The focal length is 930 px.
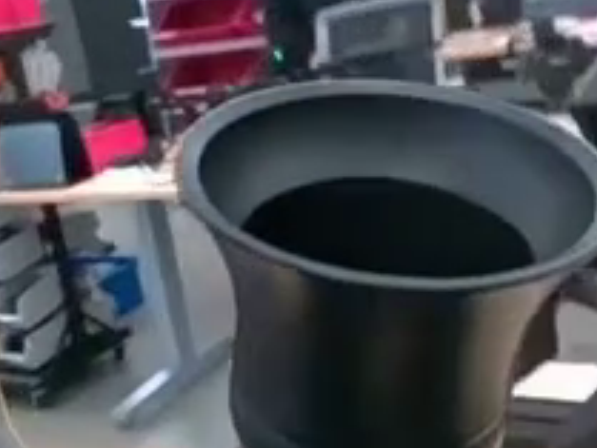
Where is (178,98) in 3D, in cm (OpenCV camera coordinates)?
(-39.0, -40.0, 302.6)

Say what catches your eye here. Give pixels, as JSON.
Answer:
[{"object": "cup", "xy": [395, 278]}]

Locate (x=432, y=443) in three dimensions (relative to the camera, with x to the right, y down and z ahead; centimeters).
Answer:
(1.1, 1.8, 7.3)

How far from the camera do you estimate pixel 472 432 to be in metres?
0.074

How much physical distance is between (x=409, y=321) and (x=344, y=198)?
0.026m

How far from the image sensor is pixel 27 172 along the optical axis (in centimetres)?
274.4

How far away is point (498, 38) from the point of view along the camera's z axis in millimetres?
4590

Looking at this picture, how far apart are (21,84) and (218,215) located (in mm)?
3015

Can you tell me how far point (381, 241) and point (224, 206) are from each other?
0.020m

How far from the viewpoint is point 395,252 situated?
9.1 centimetres

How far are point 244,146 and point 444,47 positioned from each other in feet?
11.302

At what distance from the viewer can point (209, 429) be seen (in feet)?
9.117

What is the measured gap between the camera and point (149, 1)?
179.88 inches

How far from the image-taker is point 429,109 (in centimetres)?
8.7

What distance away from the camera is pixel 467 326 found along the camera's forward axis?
6.6 cm
